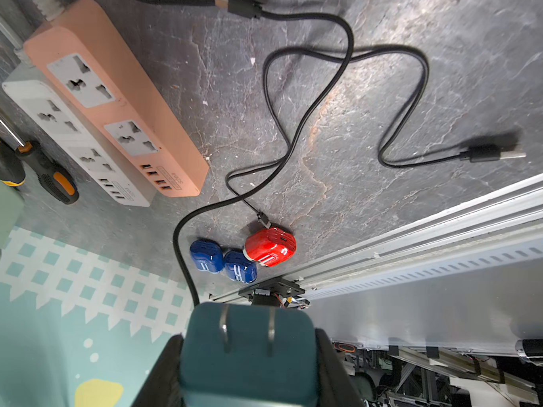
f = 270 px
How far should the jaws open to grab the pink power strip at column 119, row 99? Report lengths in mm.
~56 millimeters

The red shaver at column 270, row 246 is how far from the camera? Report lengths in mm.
~337 millimeters

